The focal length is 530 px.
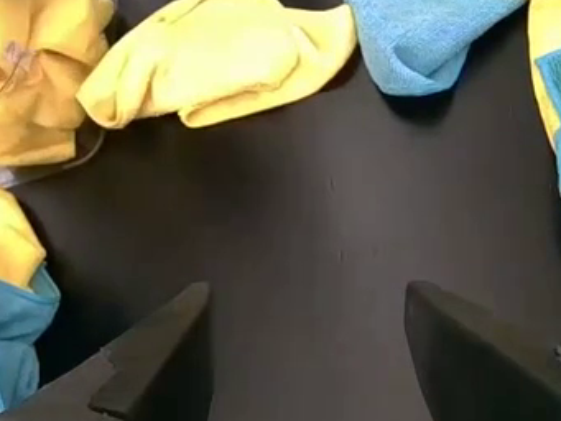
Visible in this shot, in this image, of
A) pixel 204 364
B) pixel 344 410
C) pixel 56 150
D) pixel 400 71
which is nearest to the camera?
pixel 204 364

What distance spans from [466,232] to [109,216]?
264mm

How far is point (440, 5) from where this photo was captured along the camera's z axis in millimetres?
349

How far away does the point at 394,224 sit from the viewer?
1.066ft

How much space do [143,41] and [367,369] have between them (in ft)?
1.007

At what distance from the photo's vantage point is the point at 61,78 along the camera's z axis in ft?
1.336

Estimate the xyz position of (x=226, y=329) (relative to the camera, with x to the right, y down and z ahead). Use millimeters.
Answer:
(-35, 76, 338)

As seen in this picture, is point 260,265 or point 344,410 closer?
point 344,410

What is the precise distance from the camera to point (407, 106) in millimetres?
354

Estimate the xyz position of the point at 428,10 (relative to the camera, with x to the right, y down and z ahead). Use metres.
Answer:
(0.095, -0.129, 0.349)

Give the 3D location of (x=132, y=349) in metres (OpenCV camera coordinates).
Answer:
(-0.021, 0.020, 0.074)

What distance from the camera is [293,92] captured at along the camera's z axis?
1.275 ft

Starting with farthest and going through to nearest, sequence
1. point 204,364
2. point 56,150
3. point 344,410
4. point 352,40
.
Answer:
1. point 56,150
2. point 352,40
3. point 344,410
4. point 204,364

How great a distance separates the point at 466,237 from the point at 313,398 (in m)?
0.126

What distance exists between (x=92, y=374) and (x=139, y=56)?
398 mm

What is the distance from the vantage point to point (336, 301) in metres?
0.319

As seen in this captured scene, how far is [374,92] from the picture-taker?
368 millimetres

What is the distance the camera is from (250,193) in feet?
1.226

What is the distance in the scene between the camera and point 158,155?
1.379 ft

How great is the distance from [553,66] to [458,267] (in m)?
0.130

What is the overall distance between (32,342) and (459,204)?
0.309 metres

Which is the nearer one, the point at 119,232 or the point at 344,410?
the point at 344,410
